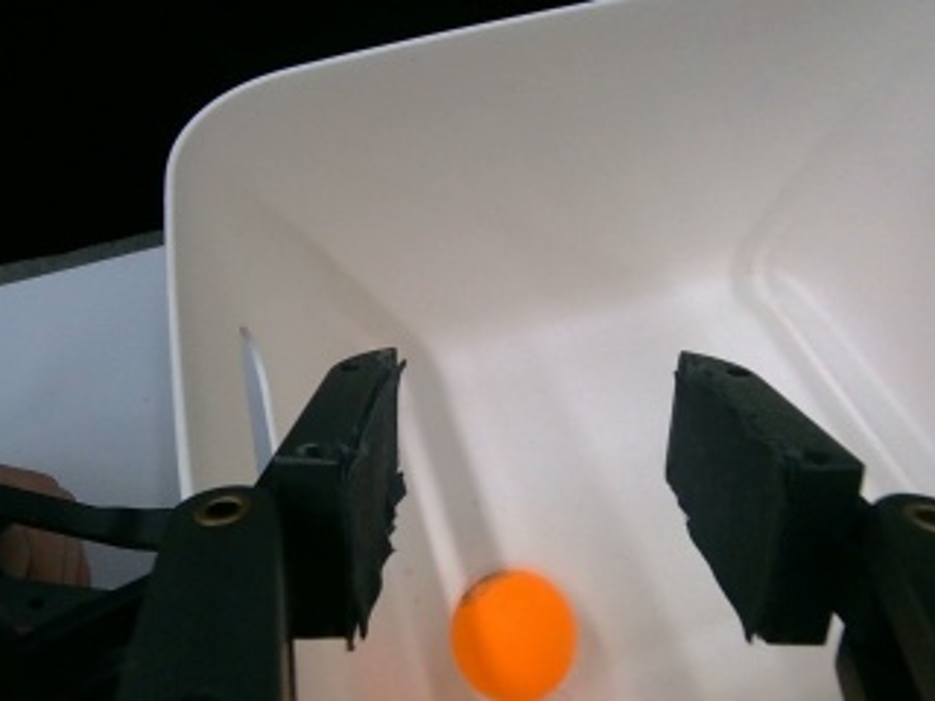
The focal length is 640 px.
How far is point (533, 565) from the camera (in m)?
0.24
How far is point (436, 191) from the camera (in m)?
0.22
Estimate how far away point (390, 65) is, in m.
0.18
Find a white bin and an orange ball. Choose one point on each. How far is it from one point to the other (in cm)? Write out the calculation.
White bin: pixel (556, 197), depth ≈ 24.6 cm
Orange ball: pixel (512, 620), depth ≈ 22.6 cm
Gap in the image plane ≈ 15.7 cm
Depth gap = 24.6 − 22.6 = 2.0 cm
Total distance = √(gap in the image plane² + depth gap²) = √(15.7² + 2.0²) = 15.8 cm
